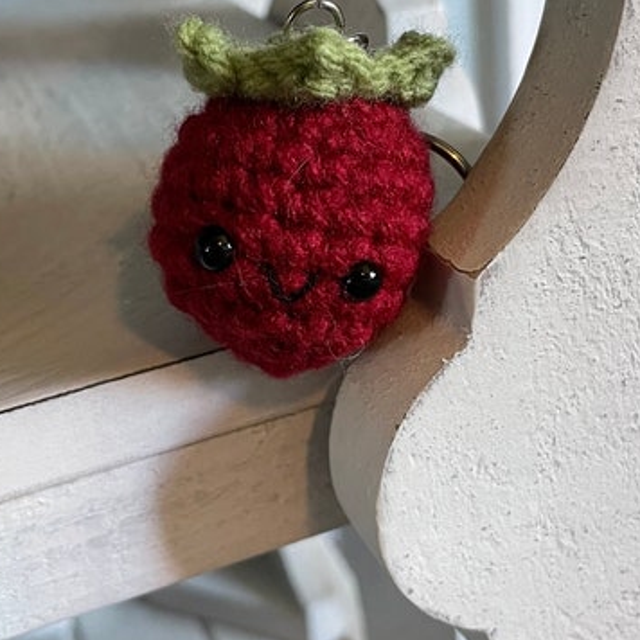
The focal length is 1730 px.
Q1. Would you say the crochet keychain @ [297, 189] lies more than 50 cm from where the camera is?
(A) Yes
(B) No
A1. B

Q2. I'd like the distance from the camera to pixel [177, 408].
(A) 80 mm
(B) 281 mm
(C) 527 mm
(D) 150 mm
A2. B

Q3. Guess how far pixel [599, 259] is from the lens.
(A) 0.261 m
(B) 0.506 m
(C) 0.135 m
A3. A

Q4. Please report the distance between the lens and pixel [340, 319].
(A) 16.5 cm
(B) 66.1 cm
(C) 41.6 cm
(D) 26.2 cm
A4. D

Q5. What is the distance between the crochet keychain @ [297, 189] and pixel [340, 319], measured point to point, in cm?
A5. 2.1 cm

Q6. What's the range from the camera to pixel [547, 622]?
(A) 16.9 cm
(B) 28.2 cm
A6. B

